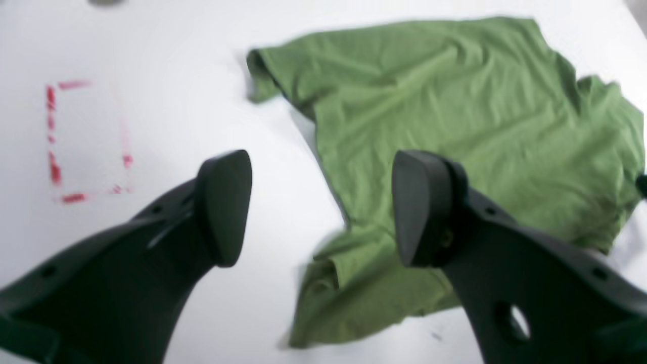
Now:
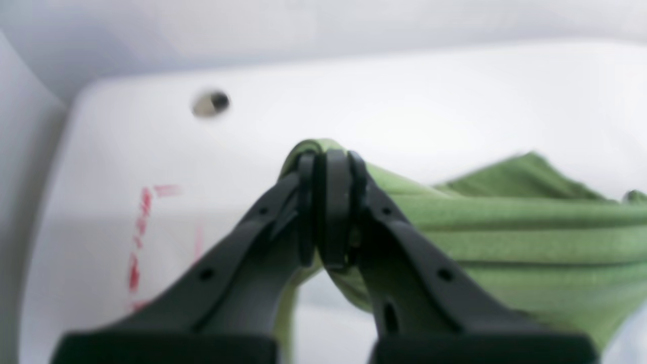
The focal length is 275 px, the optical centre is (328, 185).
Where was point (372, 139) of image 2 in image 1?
[295, 27]
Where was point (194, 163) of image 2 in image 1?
[99, 53]
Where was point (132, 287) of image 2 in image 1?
[56, 181]
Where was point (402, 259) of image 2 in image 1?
on the gripper
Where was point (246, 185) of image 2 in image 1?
[166, 74]
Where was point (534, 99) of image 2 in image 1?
out of view
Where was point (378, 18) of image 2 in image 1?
out of view
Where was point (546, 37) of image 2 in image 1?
out of view
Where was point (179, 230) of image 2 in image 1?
[98, 123]
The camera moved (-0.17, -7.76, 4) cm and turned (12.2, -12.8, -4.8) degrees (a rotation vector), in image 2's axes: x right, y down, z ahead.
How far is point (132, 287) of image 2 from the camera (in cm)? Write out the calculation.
Match in image 1: (56, 181)
Lens distortion: small
Corrected for the turn = (56, 181) rotated by (-12.2, 12.8, 4.8) degrees = (154, 219)
Disparity in y = 219 − 287 = -68 px
Pixels from centre = 219 − 185 = 34 px
Depth = (focal length × move down − pixels from centre × move ahead) ÷ disparity = (275 × (-7.76) − 34 × 4) ÷ (-68) = (-2134 − 136) ÷ (-68) = -2270 ÷ (-68) = 33.4 cm
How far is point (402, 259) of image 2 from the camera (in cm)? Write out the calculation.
Match in image 1: it moves with the camera, so can't triangulate
Depth by eye ≈ 7.1 cm
